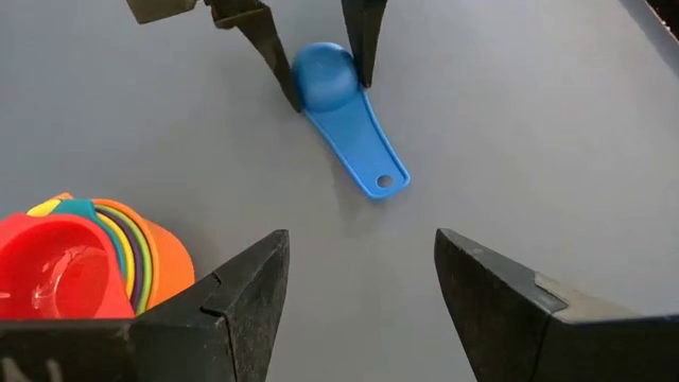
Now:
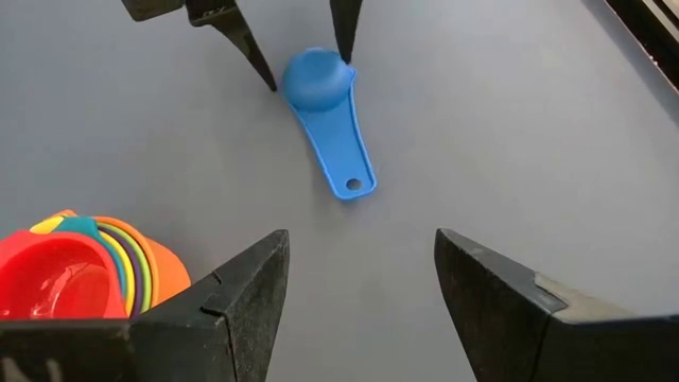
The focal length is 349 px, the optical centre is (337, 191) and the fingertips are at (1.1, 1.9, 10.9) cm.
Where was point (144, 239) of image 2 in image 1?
[144, 221]
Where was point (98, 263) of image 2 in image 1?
[97, 246]
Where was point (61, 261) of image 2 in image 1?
[60, 244]
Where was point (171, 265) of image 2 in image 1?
[172, 249]
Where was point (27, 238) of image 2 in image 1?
[24, 220]
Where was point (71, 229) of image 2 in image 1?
[69, 212]
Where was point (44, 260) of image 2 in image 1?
[43, 243]
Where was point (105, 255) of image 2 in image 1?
[104, 238]
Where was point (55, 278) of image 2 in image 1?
[56, 261]
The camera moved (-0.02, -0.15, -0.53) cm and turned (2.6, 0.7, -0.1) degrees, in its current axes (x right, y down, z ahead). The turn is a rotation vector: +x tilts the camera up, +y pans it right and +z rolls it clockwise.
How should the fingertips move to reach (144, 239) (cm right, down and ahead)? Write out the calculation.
In image 1: (144, 221)
Lens distortion: small
Corrected for the turn = (144, 221) rotated by (-2.6, -0.7, 0.1) degrees = (137, 237)
Parallax in x = 137 − 144 = -7 px, too small to triangulate
Estimated depth ≈ 17.8 cm
Right of the camera = (x − centre x) × depth / focal length = (144 − 337) × 17.8 / 349 = -9.8 cm
Down from the camera = (y − centre y) × depth / focal length = (239 − 191) × 17.8 / 349 = 2.4 cm
Offset = (right, down, depth) − fingertips = (-9.8, 2.4, 17.8) − (1.1, 1.9, 10.9) = (-10.9, 0.5, 6.9) cm
If I closed now, would that point be between the fingertips? no
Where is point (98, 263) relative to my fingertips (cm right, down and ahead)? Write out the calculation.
In image 1: (97, 246)
Lens distortion: small
Corrected for the turn = (97, 246) rotated by (-2.6, -0.7, 0.1) degrees = (89, 262)
Parallax in x = 89 − 98 = -9 px, too small to triangulate
Estimated depth ≈ 16.9 cm
Right of the camera = (x − centre x) × depth / focal length = (98 − 337) × 16.9 / 349 = -11.6 cm
Down from the camera = (y − centre y) × depth / focal length = (263 − 191) × 16.9 / 349 = 3.5 cm
Offset = (right, down, depth) − fingertips = (-11.6, 3.5, 16.9) − (1.1, 1.9, 10.9) = (-12.7, 1.6, 6.0) cm
If I closed now, would that point be between the fingertips? no
